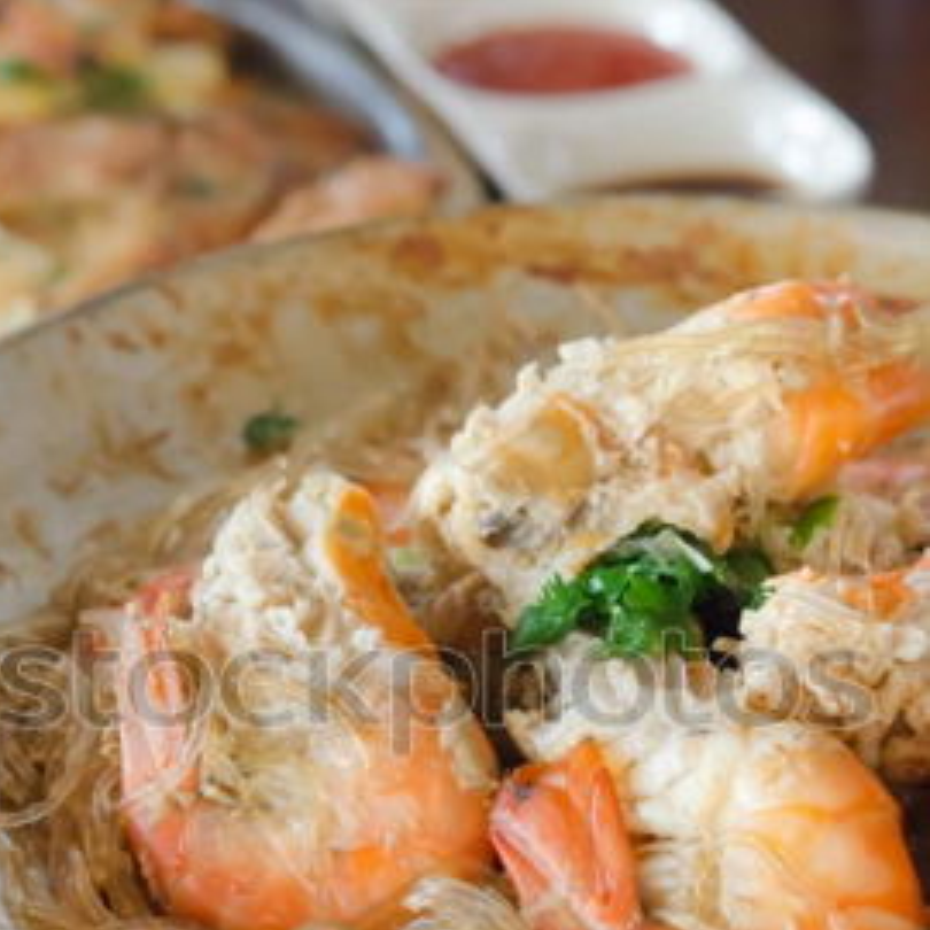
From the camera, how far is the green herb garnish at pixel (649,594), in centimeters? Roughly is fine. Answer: 53 centimeters from the camera.
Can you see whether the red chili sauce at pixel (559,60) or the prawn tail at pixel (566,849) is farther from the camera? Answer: The red chili sauce is farther.
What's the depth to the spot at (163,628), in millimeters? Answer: Close to 542 millimeters.
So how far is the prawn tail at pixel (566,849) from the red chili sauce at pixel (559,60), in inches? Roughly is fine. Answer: roughly 18 inches
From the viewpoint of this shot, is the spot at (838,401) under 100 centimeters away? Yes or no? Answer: Yes.
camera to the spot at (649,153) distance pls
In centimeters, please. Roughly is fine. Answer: Approximately 87 centimeters.
